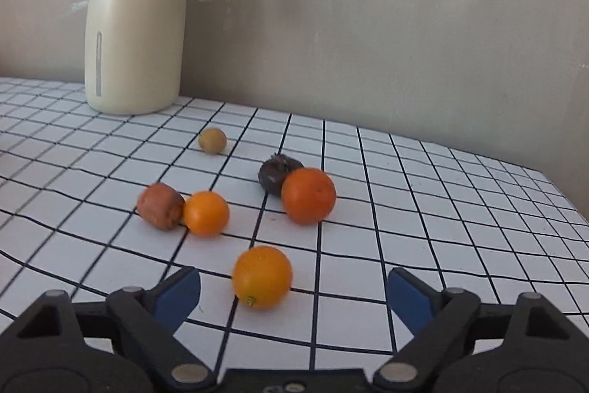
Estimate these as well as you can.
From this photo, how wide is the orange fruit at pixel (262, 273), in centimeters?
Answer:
roughly 3.4 cm
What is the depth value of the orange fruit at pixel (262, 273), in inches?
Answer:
roughly 7.4 in
